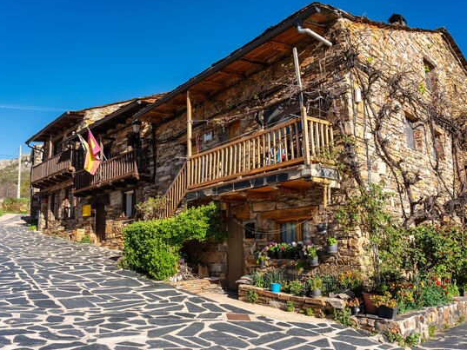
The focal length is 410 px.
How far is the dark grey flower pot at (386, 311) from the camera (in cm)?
651.2
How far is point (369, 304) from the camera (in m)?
6.922
